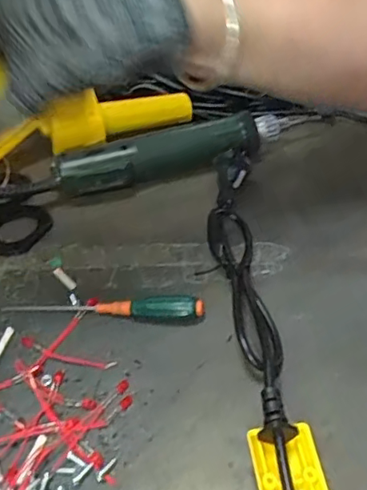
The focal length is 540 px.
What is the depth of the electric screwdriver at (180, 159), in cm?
49.8
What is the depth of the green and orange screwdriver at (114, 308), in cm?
38.4
